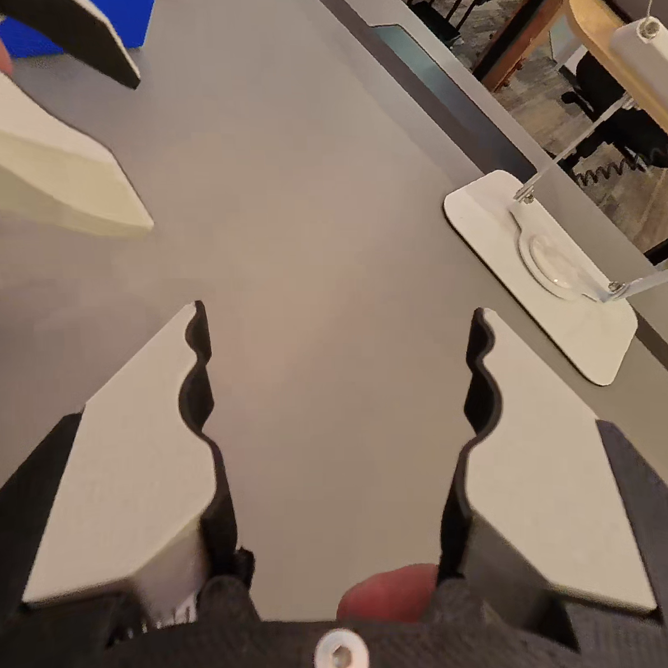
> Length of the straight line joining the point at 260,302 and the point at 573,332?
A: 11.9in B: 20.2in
A: 11.9in
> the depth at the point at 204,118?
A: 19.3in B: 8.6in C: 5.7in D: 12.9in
D: 12.9in
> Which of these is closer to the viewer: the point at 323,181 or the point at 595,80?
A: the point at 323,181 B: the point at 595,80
A: the point at 323,181
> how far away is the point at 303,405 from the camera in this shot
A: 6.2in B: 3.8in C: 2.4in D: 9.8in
D: 9.8in
